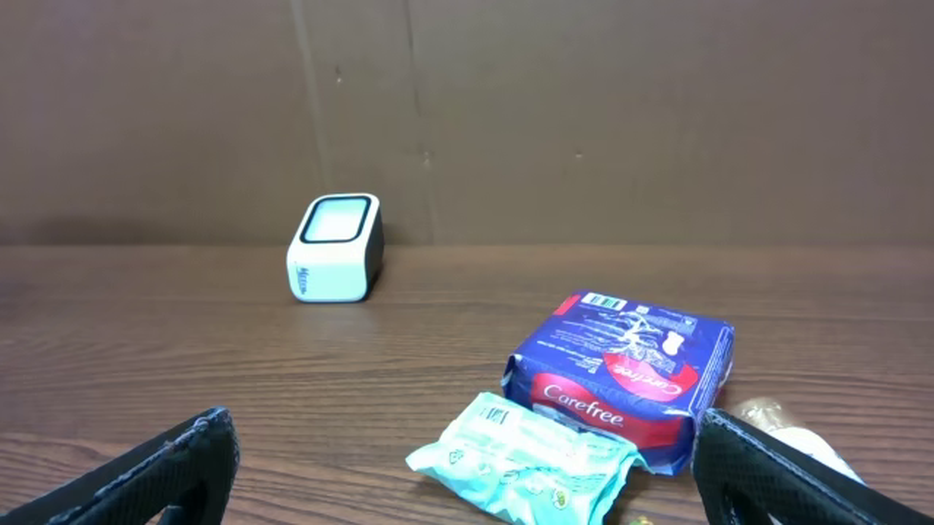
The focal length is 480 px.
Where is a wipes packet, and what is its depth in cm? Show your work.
Pixel: (540, 473)
Edge pixels: (442, 437), (615, 498)
Size in pixels = √((615 − 442)² + (498 − 437)²) = 183 px
True size ≈ 10.7 cm
Depth = focal length × true size ÷ size in pixels = 480 × 10.7 ÷ 183 = 28.1 cm
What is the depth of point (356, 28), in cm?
56.0
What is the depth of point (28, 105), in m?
0.701
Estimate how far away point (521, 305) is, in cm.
49.2
